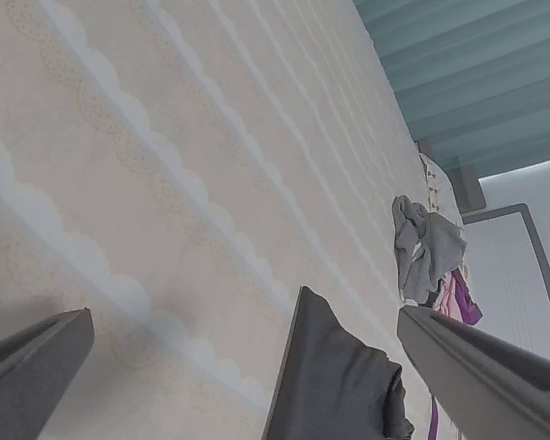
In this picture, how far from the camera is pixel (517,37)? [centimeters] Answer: 121.7 centimeters
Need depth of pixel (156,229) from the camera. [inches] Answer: 6.8 inches
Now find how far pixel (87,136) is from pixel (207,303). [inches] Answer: 4.5 inches
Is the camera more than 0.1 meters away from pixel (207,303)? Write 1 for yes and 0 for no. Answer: 1
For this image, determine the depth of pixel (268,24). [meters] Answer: 0.333 meters
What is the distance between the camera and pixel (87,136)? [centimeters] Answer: 14.1 centimeters
